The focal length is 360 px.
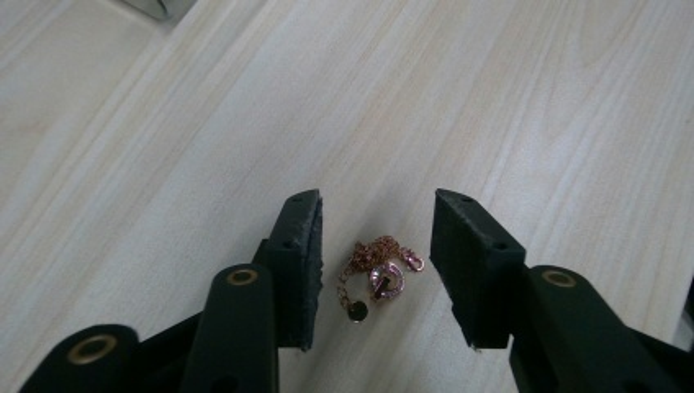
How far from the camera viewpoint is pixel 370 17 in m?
0.148

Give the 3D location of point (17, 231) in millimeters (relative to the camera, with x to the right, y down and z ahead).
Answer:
(-112, 12, 120)

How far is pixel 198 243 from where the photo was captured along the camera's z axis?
0.123m

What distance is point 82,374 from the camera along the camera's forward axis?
0.050m

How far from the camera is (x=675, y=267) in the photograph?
13.1 cm

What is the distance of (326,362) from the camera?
0.117 metres

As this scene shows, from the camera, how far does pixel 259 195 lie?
0.128 m

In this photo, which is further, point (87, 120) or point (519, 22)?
point (519, 22)

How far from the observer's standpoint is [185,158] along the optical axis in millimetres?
129

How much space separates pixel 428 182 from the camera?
13.3cm

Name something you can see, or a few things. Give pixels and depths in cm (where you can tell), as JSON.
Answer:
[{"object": "pale wooden table", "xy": [491, 99], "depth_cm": 14.2}, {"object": "small rose-gold necklace", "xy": [377, 274]}]

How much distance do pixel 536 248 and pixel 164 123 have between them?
145mm

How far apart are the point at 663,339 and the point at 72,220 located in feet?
0.694

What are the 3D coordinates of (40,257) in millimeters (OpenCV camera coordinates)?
(-103, 21, 118)

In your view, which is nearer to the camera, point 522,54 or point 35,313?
point 35,313

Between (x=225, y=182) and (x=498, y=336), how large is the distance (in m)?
0.099

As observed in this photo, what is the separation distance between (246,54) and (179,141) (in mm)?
43
